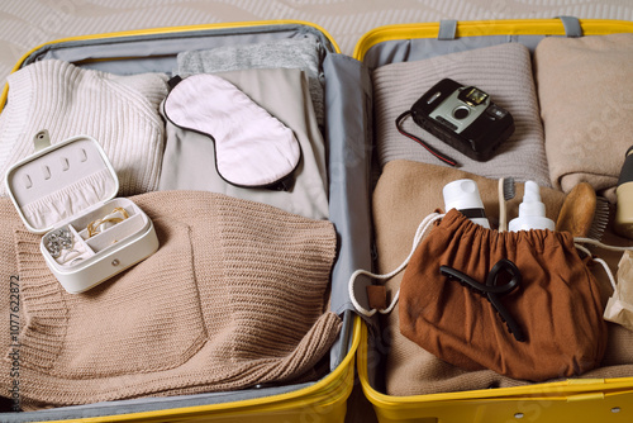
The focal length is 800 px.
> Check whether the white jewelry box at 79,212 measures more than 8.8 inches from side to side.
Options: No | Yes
No
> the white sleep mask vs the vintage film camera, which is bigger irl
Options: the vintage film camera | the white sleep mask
the white sleep mask
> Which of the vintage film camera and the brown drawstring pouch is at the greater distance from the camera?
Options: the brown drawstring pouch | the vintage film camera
the vintage film camera
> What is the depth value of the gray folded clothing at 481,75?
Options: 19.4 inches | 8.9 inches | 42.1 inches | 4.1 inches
42.1 inches
